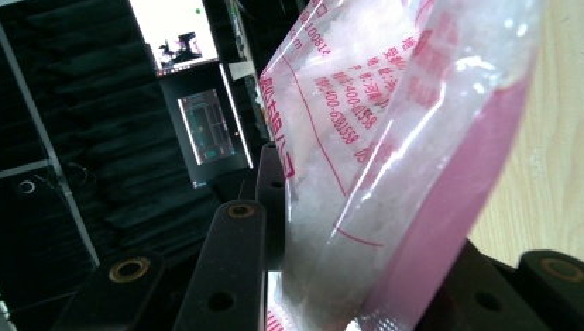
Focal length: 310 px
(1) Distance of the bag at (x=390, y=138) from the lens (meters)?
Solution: Depth: 0.069 meters.
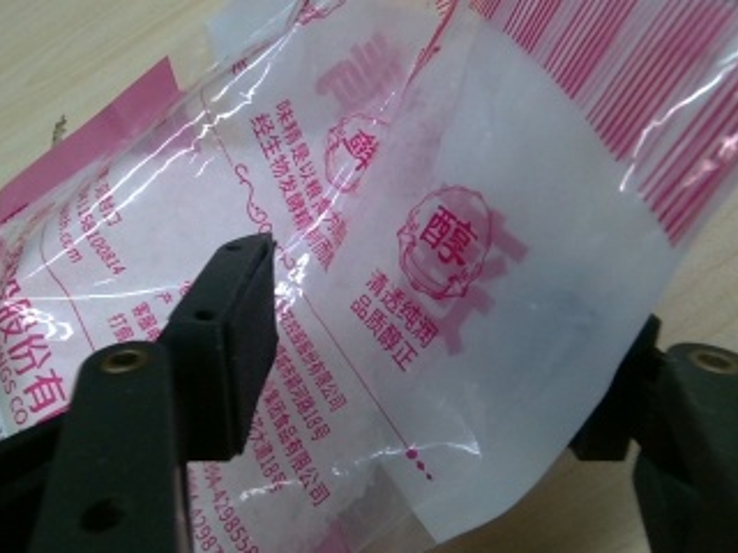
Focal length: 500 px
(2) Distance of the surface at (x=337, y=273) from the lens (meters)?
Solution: Depth: 0.106 meters.
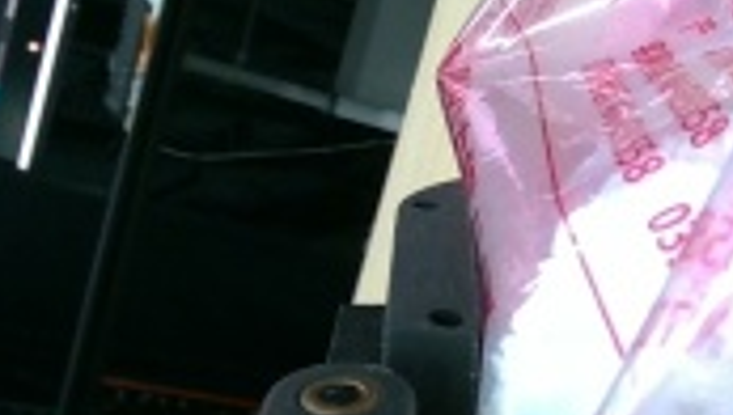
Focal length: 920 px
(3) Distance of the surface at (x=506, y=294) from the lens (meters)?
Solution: Depth: 0.088 meters.
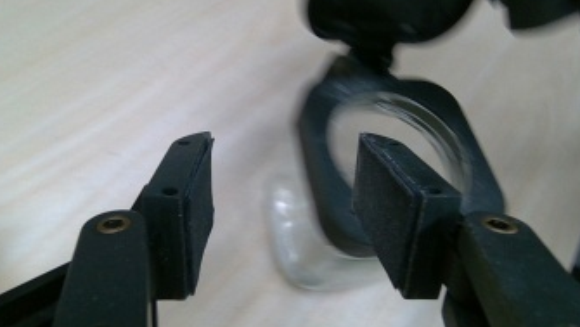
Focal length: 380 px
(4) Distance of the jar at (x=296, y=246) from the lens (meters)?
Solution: Depth: 0.207 meters.
